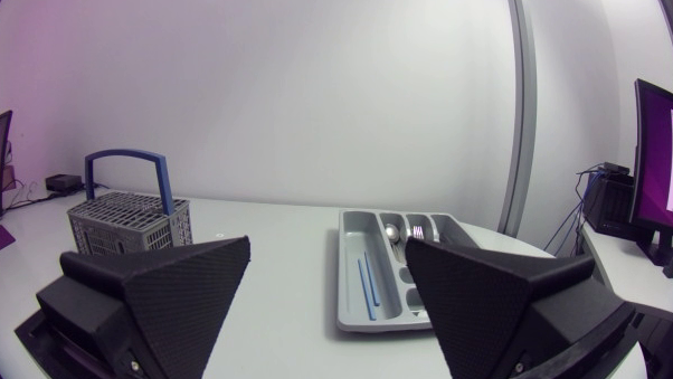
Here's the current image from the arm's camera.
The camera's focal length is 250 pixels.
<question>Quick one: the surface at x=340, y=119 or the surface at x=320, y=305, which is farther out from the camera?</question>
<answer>surface at x=340, y=119</answer>
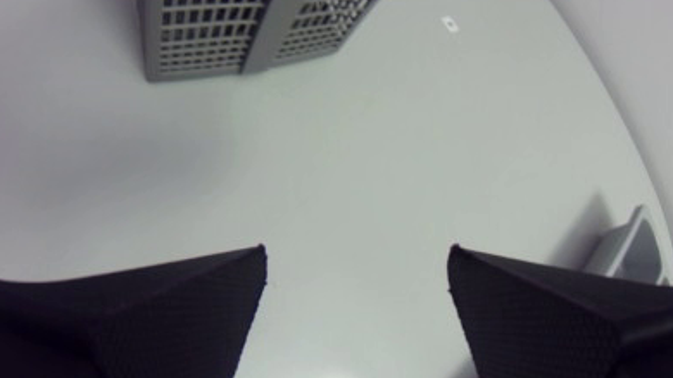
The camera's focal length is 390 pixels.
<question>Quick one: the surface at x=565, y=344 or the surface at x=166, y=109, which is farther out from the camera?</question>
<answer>surface at x=166, y=109</answer>
